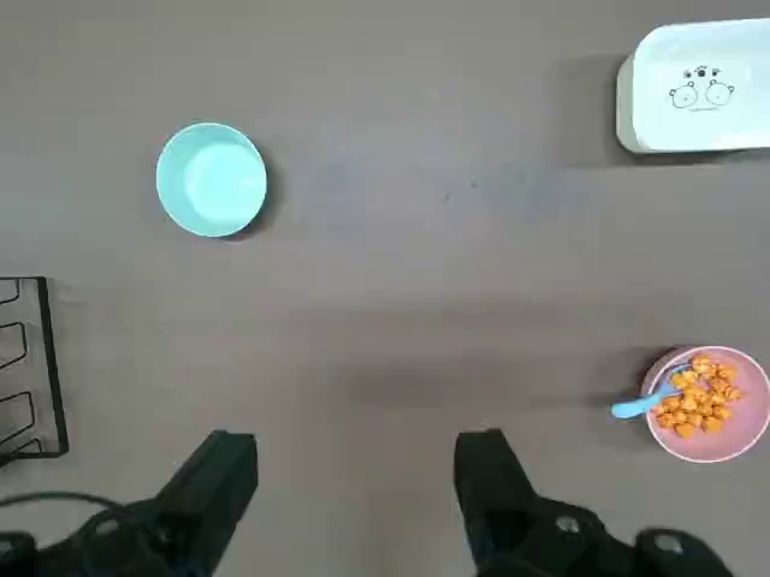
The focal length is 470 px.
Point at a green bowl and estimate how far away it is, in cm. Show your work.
Pixel: (212, 179)
Endpoints: (211, 123), (211, 237)
Apparent size = 237 - 123 = 114 px
True size: about 12.2 cm
Depth = focal length * true size / apparent size = 470 * 12.2 / 114 = 50.3 cm
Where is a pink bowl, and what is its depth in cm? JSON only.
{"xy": [747, 424], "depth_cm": 51.8}
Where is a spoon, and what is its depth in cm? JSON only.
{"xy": [640, 405], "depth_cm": 49.5}
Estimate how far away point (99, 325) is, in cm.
56.3
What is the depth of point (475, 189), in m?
0.533
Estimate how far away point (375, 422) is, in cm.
57.3
